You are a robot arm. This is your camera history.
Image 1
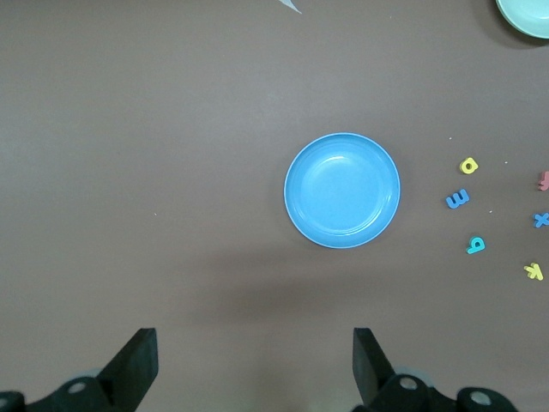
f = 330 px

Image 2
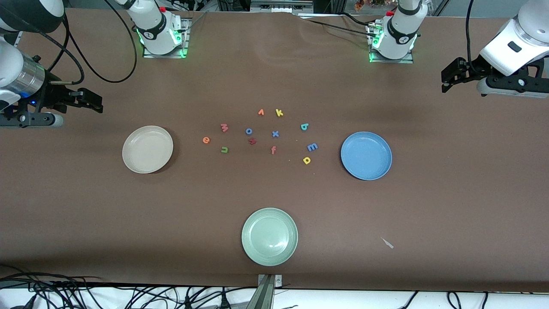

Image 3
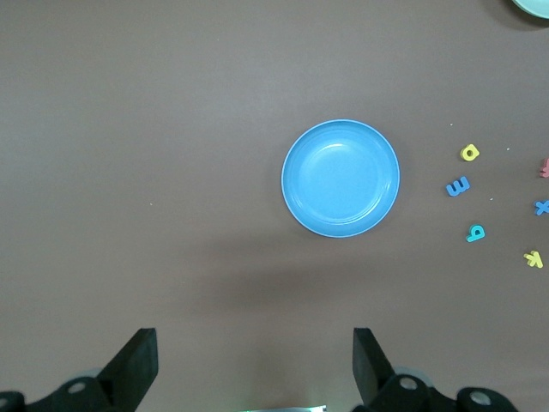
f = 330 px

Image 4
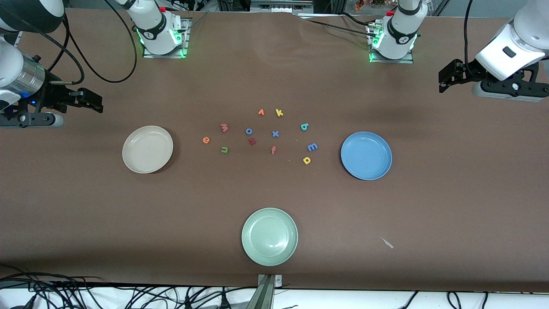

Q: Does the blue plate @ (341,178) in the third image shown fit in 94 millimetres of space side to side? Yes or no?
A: no
